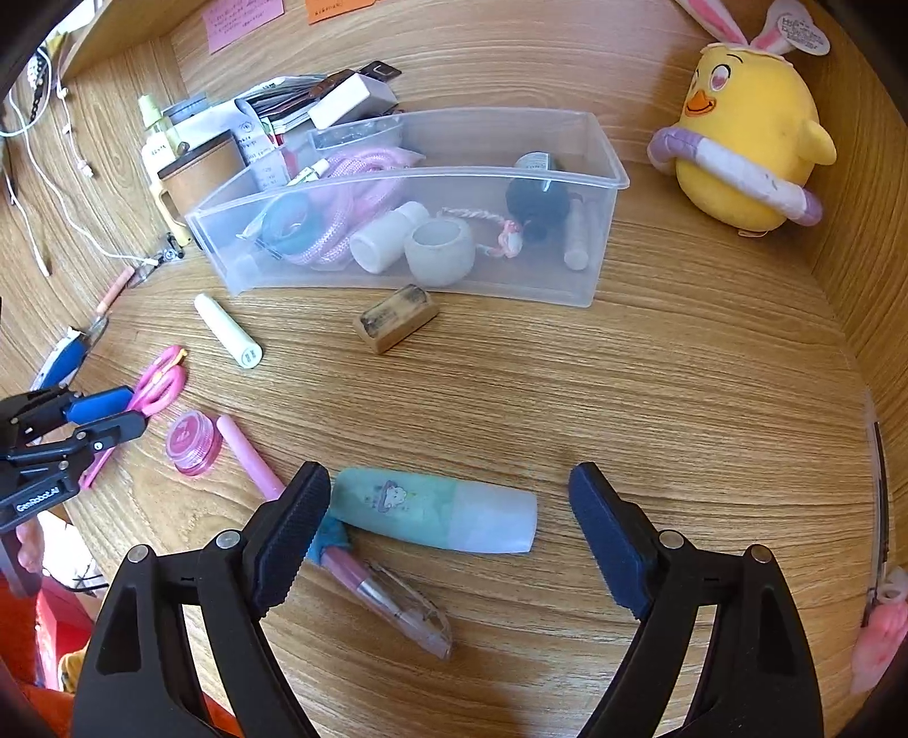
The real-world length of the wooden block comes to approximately 0.041m.
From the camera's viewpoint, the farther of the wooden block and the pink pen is the wooden block.
